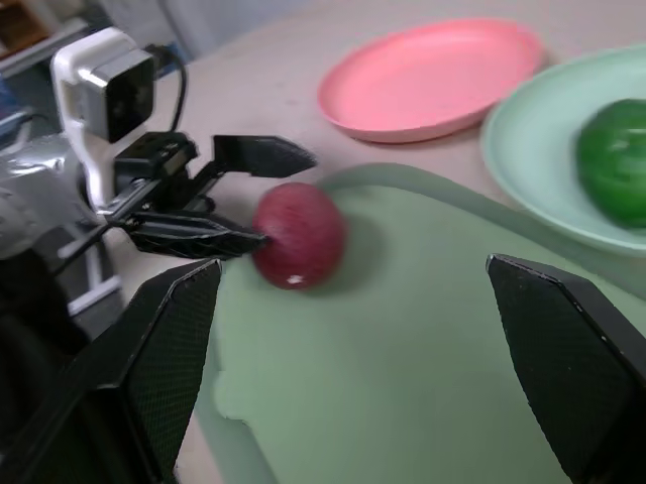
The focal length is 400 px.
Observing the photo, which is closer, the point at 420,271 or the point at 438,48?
the point at 420,271

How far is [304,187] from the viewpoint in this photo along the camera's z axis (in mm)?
231

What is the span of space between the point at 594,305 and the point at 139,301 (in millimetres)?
80

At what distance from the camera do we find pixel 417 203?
0.264 meters

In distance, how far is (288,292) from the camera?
251 millimetres

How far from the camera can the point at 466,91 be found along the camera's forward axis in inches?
13.15

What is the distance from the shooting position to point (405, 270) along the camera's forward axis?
23.4 cm

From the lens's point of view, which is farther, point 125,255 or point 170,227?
point 125,255

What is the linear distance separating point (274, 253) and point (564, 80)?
0.244 m

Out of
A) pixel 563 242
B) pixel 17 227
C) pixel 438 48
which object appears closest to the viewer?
pixel 563 242

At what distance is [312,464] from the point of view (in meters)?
0.179

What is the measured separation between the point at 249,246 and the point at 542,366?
159 mm

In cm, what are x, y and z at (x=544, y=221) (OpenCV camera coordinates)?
(11.9, -1.1, 20.8)

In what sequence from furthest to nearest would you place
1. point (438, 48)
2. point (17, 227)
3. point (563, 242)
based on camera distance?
point (438, 48), point (17, 227), point (563, 242)

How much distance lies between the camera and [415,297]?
0.718 feet

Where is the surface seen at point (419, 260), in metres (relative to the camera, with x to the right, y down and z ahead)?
(0.060, 0.011, 0.235)

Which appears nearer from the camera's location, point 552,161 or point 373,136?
point 552,161

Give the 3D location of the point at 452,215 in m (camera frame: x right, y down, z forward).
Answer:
(0.084, -0.017, 0.248)

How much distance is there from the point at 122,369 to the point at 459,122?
29.1 cm

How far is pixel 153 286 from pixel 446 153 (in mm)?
258

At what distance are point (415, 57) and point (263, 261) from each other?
308 millimetres

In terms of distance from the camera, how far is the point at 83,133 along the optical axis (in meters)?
0.218

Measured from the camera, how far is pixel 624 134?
19.4cm
